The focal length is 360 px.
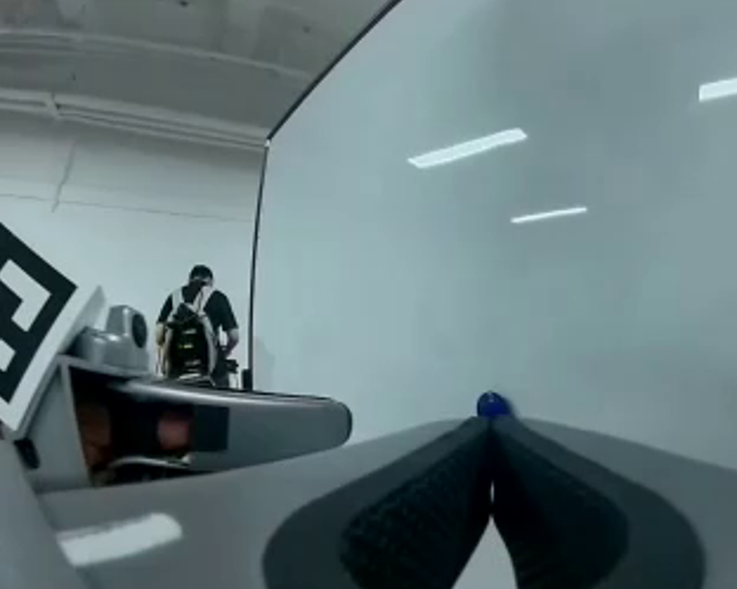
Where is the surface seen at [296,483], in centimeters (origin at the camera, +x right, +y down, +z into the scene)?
(-1.7, 4.0, 7.8)

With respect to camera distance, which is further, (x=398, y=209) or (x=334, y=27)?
(x=334, y=27)

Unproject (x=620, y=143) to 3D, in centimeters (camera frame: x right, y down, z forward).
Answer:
(15.1, -9.3, 16.9)

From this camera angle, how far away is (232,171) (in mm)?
3420

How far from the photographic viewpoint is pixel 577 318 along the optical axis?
19.8 centimetres

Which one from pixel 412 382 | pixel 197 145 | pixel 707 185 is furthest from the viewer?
pixel 197 145

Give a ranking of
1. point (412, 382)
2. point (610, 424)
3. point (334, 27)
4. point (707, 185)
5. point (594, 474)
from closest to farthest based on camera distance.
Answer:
point (594, 474)
point (707, 185)
point (610, 424)
point (412, 382)
point (334, 27)

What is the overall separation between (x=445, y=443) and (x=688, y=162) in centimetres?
19.2

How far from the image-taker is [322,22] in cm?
278.5

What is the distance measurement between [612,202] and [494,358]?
0.143 m

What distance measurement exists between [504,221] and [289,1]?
11.311ft

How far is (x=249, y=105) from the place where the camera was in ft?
10.798

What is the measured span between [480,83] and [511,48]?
0.140 feet

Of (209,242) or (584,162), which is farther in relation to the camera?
(209,242)

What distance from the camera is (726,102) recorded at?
0.110 meters

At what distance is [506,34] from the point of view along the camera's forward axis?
0.249 metres

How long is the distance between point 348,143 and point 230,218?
3214 mm

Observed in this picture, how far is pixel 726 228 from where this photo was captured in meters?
0.119

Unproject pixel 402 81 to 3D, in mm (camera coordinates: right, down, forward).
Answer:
(28, -252, 385)

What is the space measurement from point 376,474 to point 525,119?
258mm

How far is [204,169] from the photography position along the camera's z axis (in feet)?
11.003

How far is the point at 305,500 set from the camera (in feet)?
0.232

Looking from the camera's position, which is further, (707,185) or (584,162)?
(584,162)
